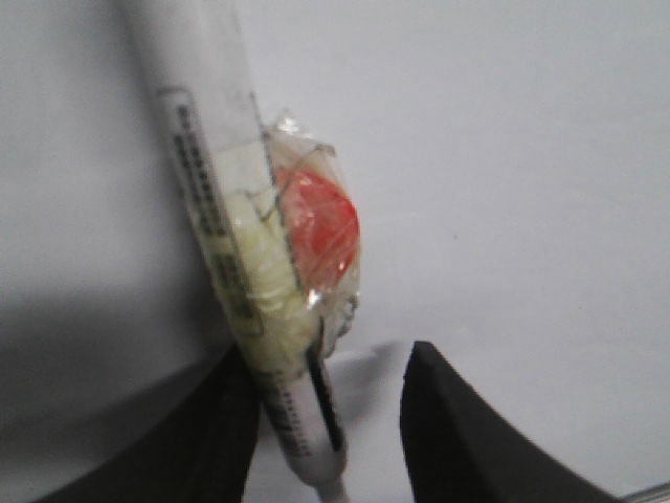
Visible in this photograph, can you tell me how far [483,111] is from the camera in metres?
0.114

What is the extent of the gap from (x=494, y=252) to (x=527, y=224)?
10mm

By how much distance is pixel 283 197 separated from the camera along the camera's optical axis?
3.47 inches

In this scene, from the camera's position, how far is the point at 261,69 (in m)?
0.098

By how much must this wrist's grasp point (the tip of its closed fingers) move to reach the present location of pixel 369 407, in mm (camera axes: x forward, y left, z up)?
(27, -10, -16)

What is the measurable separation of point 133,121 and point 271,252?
3.8cm

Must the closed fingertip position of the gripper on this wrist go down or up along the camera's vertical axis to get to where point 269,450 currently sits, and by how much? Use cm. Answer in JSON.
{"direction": "down", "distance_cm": 2.5}

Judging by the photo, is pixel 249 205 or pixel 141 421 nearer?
pixel 249 205

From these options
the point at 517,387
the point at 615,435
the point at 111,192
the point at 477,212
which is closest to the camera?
the point at 111,192

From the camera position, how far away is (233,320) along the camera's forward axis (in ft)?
0.296

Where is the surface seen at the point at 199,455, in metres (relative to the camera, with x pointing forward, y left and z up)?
(0.070, 0.018, -0.030)

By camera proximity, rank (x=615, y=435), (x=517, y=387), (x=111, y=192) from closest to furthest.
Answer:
(x=111, y=192) → (x=517, y=387) → (x=615, y=435)

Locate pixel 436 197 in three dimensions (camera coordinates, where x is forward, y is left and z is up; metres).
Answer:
(0.120, -0.023, 0.008)

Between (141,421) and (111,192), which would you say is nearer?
(111,192)

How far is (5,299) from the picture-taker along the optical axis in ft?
0.341

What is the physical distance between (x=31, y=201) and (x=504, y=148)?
3.90 inches

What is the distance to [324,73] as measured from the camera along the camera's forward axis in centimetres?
10.2

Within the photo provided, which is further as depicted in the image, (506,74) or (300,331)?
(506,74)

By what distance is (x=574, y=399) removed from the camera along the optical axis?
0.165 metres

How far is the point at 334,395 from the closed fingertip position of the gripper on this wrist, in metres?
0.024

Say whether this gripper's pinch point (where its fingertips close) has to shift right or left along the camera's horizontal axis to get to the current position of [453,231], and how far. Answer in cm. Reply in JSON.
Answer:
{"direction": "right", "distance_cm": 2.9}

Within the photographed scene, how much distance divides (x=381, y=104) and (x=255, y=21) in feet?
0.097

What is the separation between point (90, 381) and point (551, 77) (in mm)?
123

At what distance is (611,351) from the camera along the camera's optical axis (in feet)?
0.523

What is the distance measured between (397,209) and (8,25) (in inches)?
3.18

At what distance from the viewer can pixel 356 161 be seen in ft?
0.363

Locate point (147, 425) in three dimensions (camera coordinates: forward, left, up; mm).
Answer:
(126, 46, -47)
